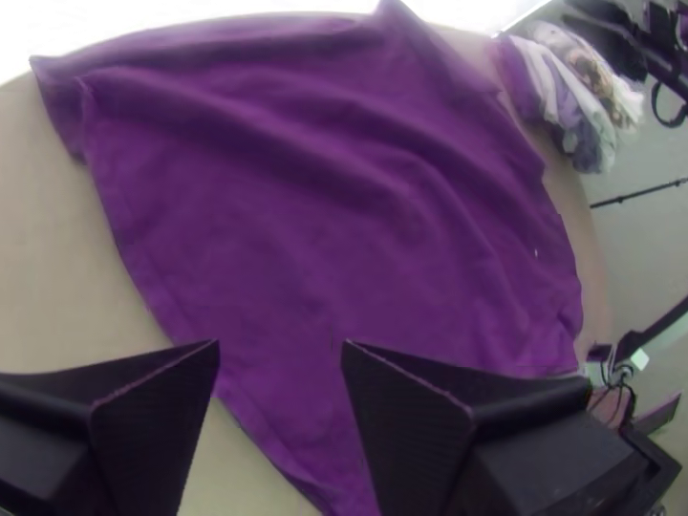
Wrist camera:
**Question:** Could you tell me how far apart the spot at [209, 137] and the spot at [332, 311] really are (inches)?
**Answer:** About 5.9 in.

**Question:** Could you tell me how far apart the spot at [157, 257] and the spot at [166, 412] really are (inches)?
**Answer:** About 5.6 in.

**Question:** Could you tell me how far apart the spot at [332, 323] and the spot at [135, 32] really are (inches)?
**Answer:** About 11.3 in.

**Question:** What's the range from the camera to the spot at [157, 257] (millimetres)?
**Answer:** About 176 mm.

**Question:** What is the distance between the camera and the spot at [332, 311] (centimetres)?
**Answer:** About 22.6 cm.

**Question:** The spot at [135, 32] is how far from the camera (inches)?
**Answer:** About 7.3 in.

